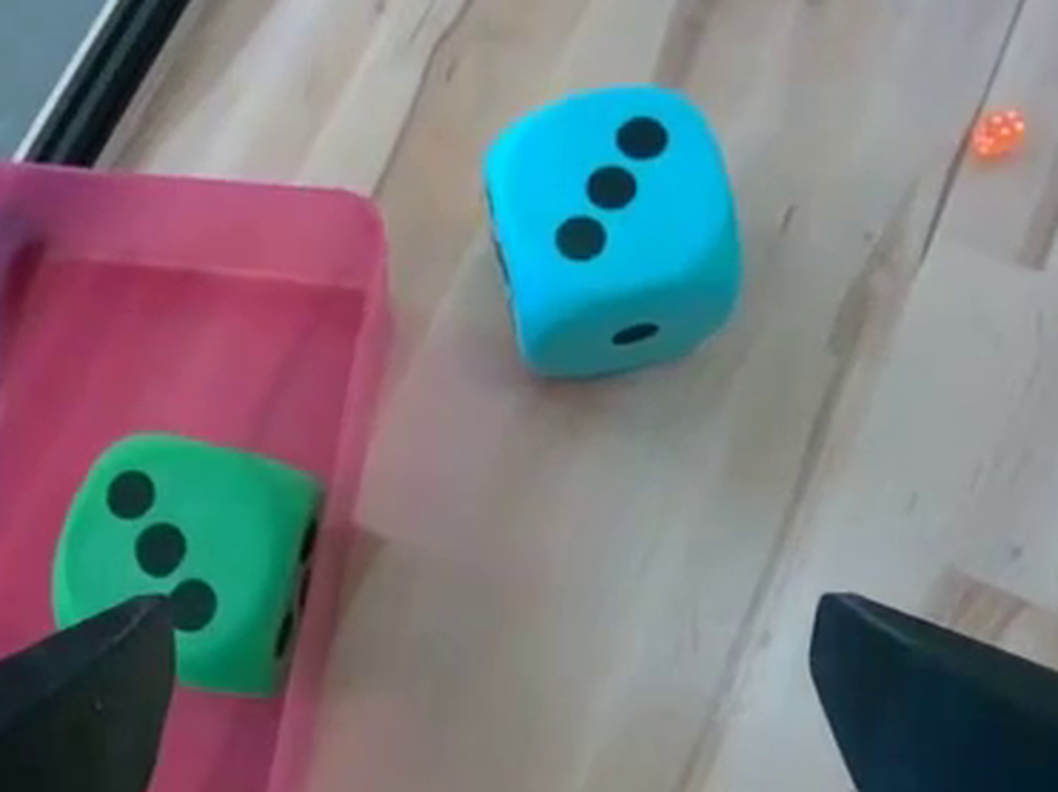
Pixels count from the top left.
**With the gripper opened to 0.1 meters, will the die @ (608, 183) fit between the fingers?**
yes

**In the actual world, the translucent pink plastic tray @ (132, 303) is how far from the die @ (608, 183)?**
around 0.220 meters

